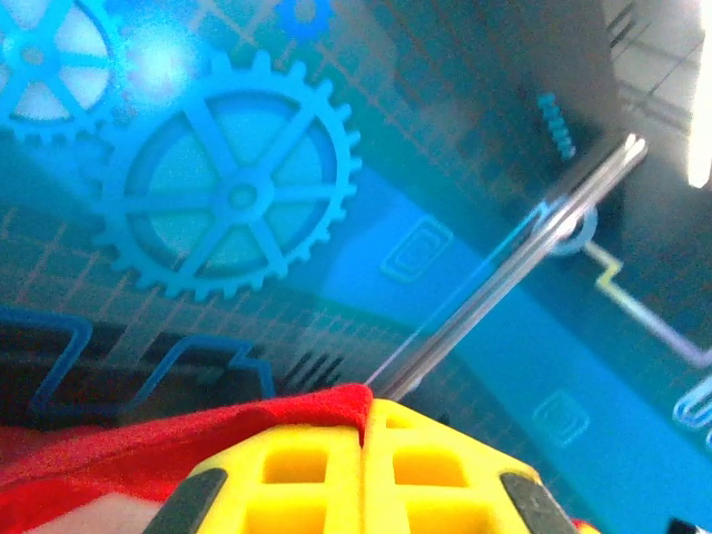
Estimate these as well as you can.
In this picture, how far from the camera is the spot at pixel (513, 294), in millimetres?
approximately 863 mm
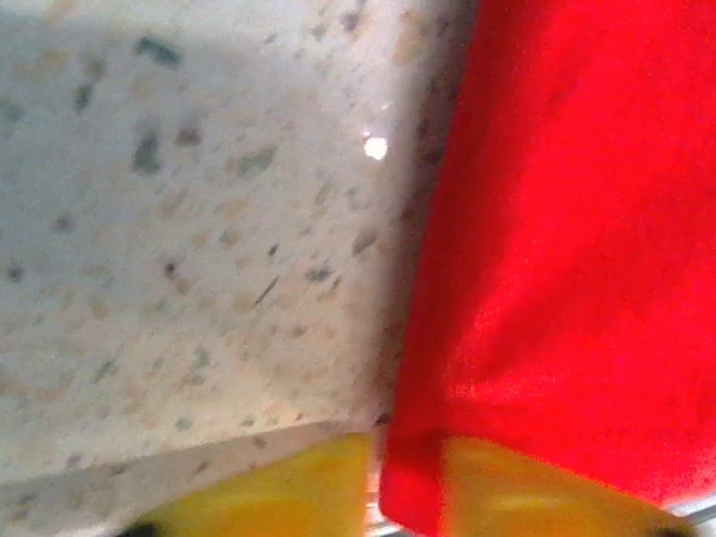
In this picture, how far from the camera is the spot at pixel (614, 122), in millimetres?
approximately 79 mm
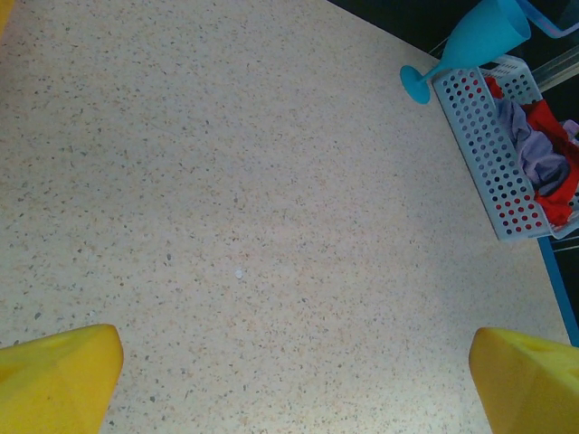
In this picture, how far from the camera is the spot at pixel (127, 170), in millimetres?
approximately 291 mm
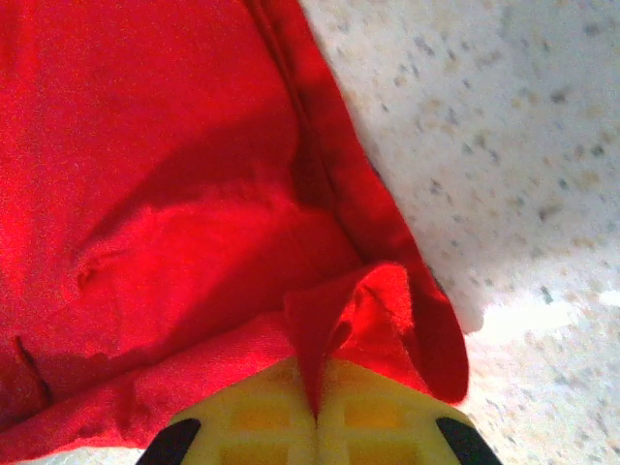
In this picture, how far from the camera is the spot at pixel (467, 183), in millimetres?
approximately 95 mm
